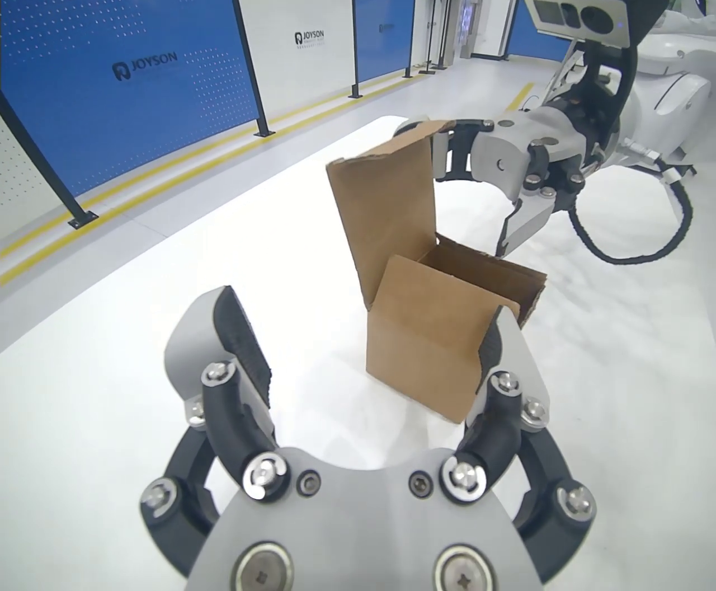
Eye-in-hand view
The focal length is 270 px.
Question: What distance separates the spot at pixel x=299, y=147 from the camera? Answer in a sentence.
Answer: I'd estimate 80.6 inches.

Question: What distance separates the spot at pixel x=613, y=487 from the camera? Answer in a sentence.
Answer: I'd estimate 6.3 inches.

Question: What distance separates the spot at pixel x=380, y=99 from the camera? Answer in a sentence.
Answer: I'd estimate 113.6 inches.

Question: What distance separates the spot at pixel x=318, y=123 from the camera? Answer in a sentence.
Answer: I'd estimate 95.0 inches.

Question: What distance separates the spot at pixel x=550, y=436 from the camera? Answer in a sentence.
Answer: I'd estimate 3.1 inches.

